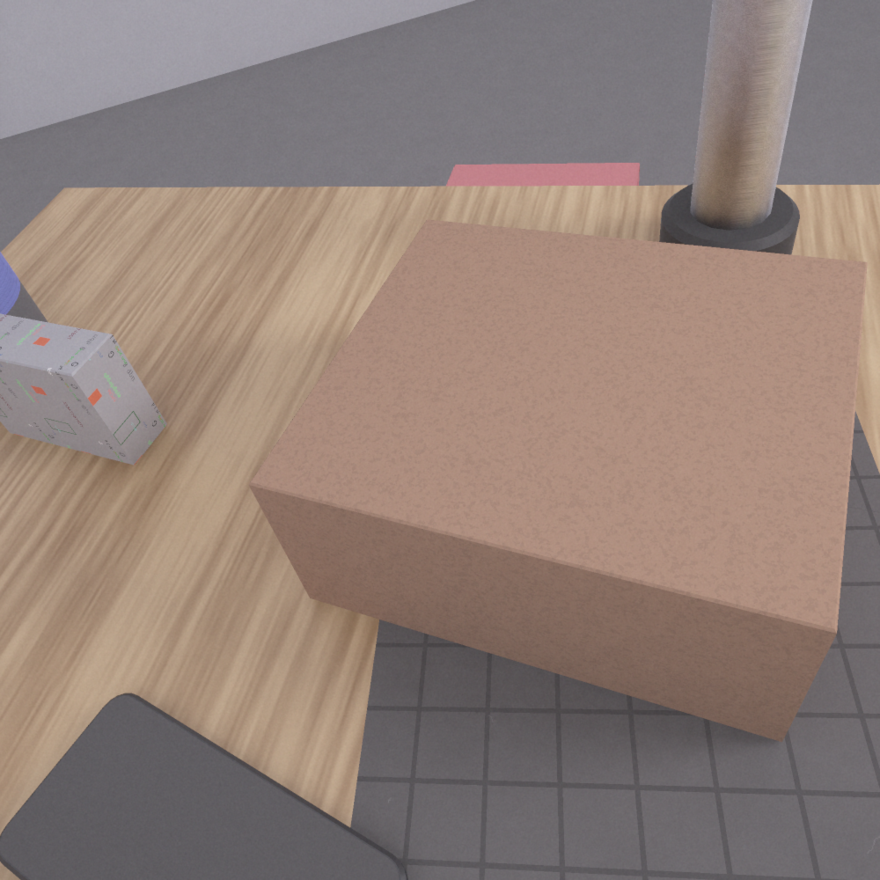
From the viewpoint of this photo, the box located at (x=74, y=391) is 37.0 cm away.
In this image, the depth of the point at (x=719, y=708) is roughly 26.8 cm.
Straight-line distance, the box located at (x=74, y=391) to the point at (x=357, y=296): 17.9 cm.
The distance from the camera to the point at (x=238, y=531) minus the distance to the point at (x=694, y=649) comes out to 12.5 cm.
